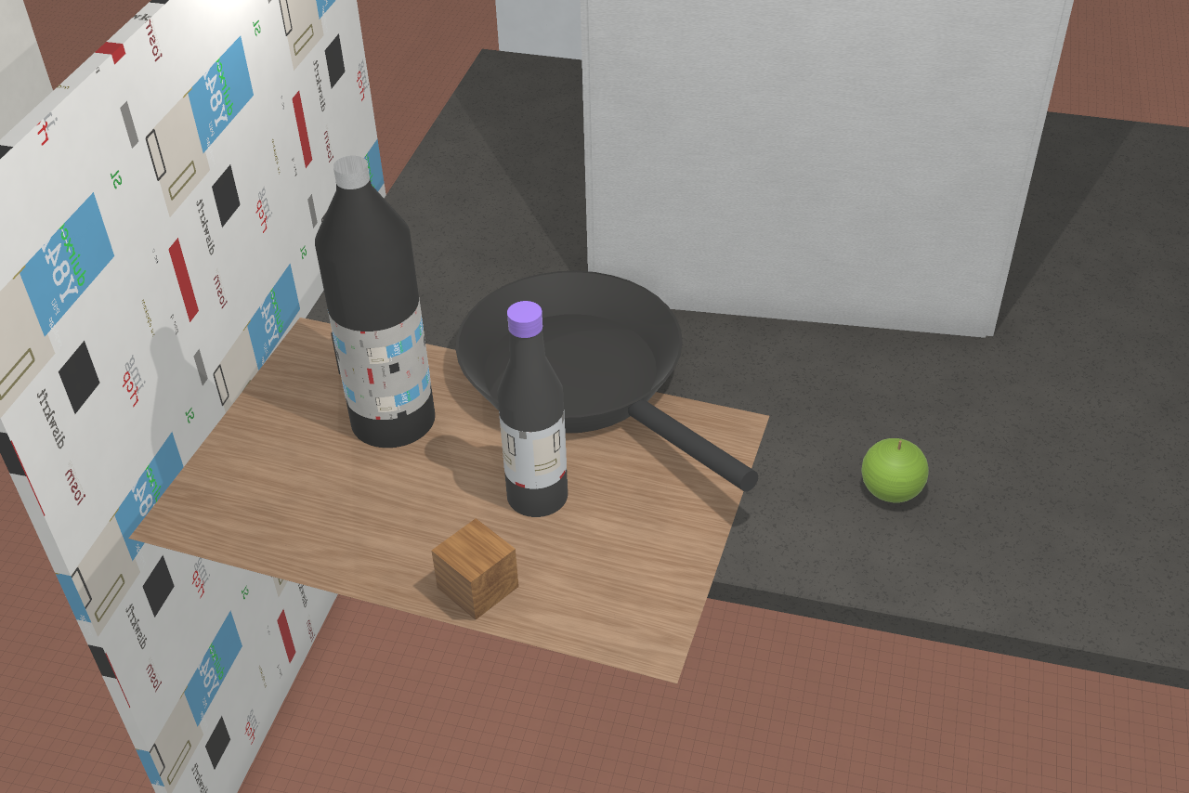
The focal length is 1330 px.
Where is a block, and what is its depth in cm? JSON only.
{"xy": [476, 568], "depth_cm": 117.2}
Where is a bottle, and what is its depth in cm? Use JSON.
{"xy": [531, 419], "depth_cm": 119.7}
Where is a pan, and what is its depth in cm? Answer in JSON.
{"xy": [594, 356], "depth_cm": 145.3}
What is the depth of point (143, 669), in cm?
168.1
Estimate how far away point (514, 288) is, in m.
1.484
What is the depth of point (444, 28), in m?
3.803
